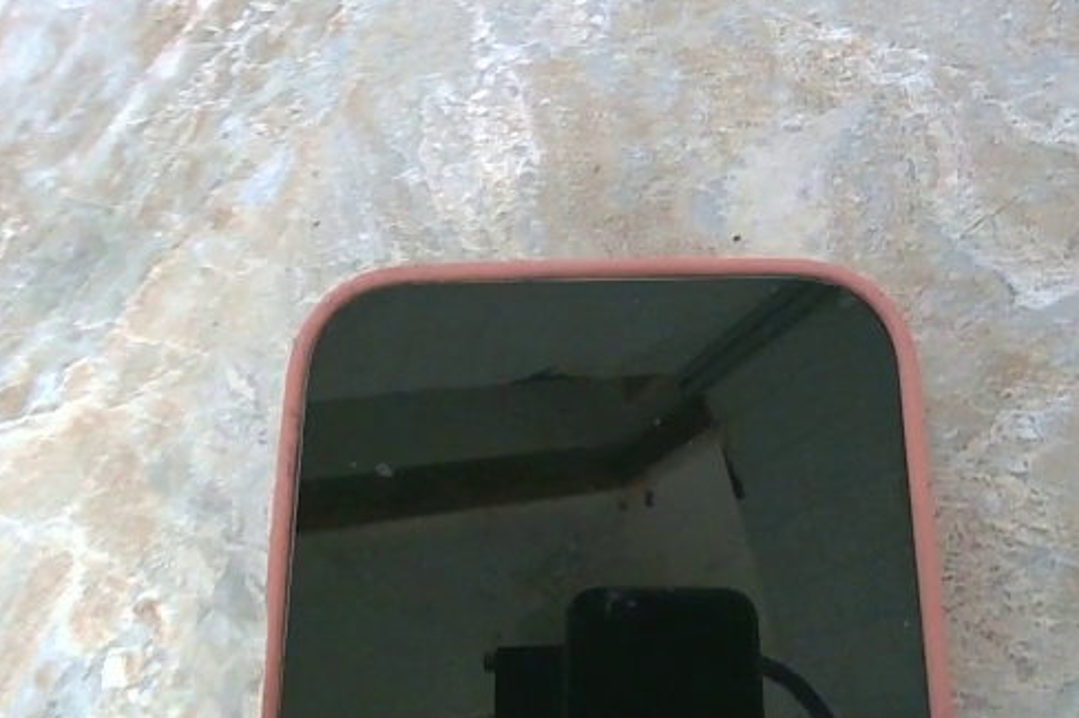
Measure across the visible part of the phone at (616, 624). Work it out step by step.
Actual span ≈ 7.3 cm
Opposite edges: (271, 626), (944, 624)
Span in pixels = √((944 - 271)² + (626 - 624)²) = 673 px
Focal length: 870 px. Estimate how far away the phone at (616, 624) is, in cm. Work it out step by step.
Distance from the camera = focal length · actual span / span in pixels = 870 · 7.3 / 673 = 9.4 cm
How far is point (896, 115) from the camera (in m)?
0.117
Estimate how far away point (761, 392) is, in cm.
9.9
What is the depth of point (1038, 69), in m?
0.111
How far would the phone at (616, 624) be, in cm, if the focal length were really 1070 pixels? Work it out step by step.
Distance from the camera = focal length · actual span / span in pixels = 1070 · 7.3 / 673 = 11.6 cm
